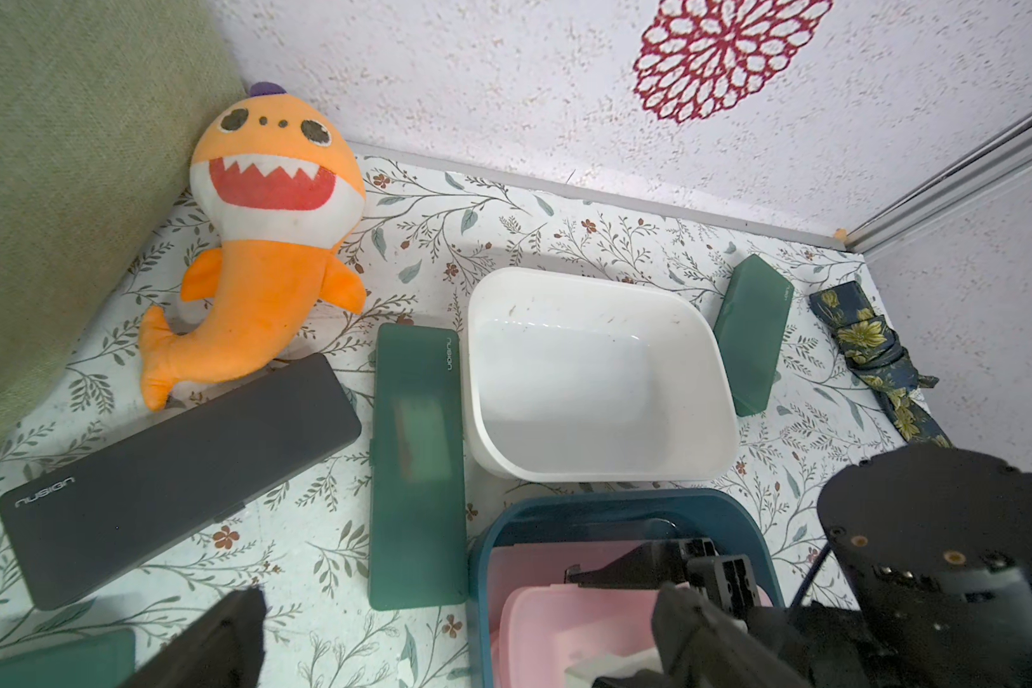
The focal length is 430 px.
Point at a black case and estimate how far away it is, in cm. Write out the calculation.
Pixel: (98, 515)
Opposite edges: (156, 424), (203, 527)
Span in the image = √((203 − 156)² + (527 − 424)²) = 113 px
Physical span ≈ 6.8 cm
Distance = focal length × physical span / span in the image = 430 × 6.8 / 113 = 25.9 cm
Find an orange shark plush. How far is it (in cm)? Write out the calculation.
Pixel: (275, 177)
Opposite edges: (232, 379), (315, 110)
Span in the image = √((315 − 232)² + (379 − 110)²) = 282 px
Physical span ≈ 18.8 cm
Distance = focal length × physical span / span in the image = 430 × 18.8 / 282 = 28.7 cm
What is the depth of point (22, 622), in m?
0.24
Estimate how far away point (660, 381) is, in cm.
42.9
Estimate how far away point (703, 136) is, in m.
0.48
